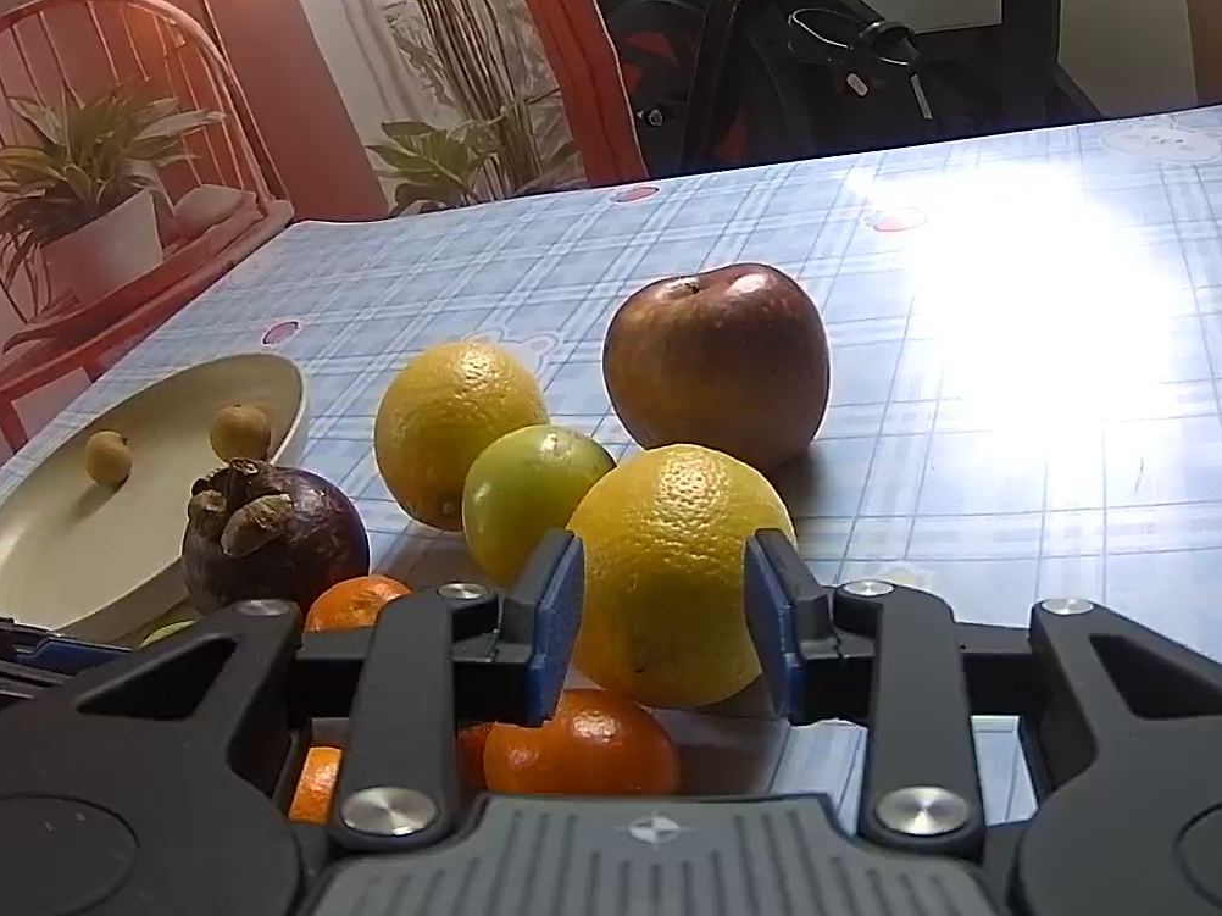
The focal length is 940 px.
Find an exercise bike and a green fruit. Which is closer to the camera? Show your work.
Exercise bike: at (753, 57), depth ≈ 125.2 cm
Green fruit: at (528, 481), depth ≈ 25.2 cm
Compare the depths: 25.2 < 125.2
Answer: green fruit
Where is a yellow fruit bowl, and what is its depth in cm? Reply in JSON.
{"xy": [82, 558], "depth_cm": 36.9}
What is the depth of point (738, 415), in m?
0.27
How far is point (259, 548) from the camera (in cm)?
25.5
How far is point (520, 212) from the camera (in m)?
0.59
